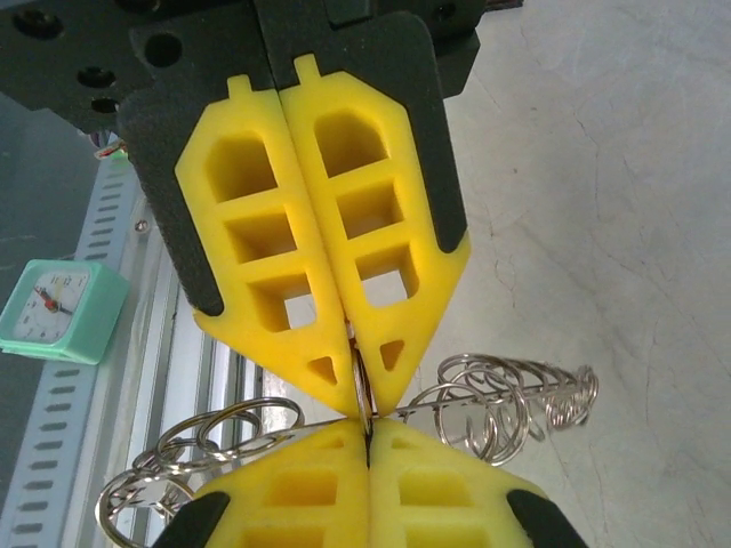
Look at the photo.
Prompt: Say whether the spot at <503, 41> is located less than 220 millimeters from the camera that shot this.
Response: No.

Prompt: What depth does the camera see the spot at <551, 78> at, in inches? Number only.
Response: 13.5

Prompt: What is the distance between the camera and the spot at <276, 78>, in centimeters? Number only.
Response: 7.4

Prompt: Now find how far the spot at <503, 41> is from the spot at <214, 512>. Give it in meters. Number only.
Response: 0.407

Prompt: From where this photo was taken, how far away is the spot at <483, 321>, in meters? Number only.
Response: 0.264

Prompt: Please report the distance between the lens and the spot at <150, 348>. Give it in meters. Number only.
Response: 0.288

